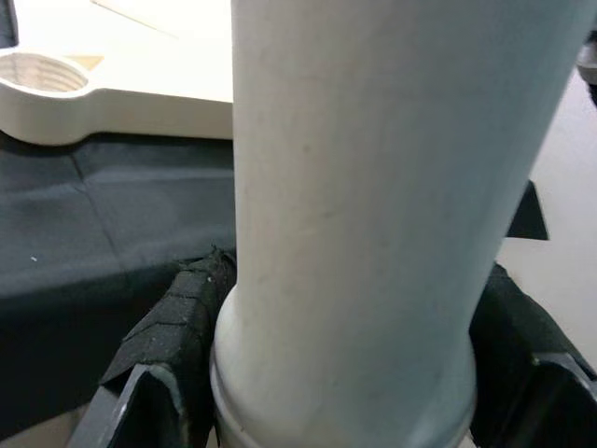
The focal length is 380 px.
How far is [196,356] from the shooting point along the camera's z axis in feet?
0.21

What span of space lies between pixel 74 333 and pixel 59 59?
0.600ft

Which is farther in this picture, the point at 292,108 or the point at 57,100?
the point at 57,100

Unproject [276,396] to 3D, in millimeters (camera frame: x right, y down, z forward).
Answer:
(-3, 26, 56)

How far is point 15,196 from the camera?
21.5 cm

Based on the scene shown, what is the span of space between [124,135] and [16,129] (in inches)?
2.92

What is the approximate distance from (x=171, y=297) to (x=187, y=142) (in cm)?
27.1

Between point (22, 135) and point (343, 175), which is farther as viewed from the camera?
point (22, 135)

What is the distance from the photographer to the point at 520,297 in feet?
0.22

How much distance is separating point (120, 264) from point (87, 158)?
0.10 m

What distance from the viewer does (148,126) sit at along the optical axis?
0.963 feet

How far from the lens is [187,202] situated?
26.8 centimetres

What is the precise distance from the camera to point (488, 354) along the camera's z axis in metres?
0.07

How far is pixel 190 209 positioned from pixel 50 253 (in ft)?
0.30

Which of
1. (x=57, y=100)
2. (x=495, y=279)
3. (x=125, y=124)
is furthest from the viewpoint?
(x=125, y=124)

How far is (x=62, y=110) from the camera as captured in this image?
23.7 centimetres

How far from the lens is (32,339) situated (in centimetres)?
18.5

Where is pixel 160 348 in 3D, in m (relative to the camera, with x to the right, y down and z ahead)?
(-0.022, 0.020, 0.059)

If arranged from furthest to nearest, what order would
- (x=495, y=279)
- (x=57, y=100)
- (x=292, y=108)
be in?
(x=57, y=100) → (x=495, y=279) → (x=292, y=108)

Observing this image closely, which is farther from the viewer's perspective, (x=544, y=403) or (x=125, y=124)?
(x=125, y=124)

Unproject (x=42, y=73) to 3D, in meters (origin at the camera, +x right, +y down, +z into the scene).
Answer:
(-0.170, -0.099, 0.251)

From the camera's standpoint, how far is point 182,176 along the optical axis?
0.939 feet
